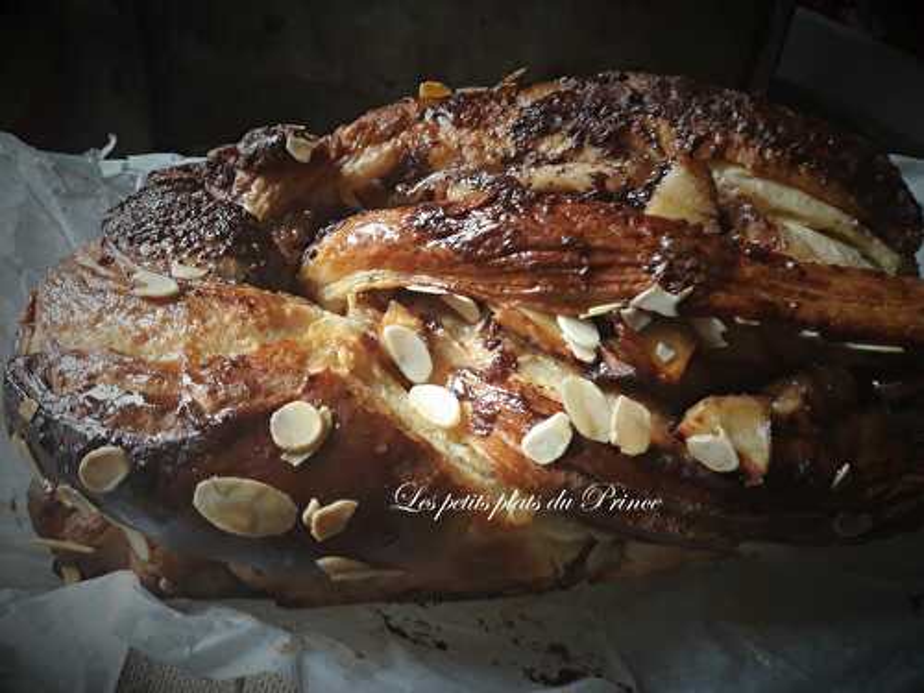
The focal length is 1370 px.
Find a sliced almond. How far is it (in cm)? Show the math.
Pixel: (244, 507)
Endpoints: (193, 496), (296, 518)
Apparent span = √((296 - 193)² + (518 - 496)²) = 105 px
Real span ≈ 2.1 cm
Distance = focal length · real span / apparent span = 1370 · 2.1 / 105 = 27.4 cm
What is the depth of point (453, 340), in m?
0.289
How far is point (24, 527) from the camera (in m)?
0.318
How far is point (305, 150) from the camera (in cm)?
32.0
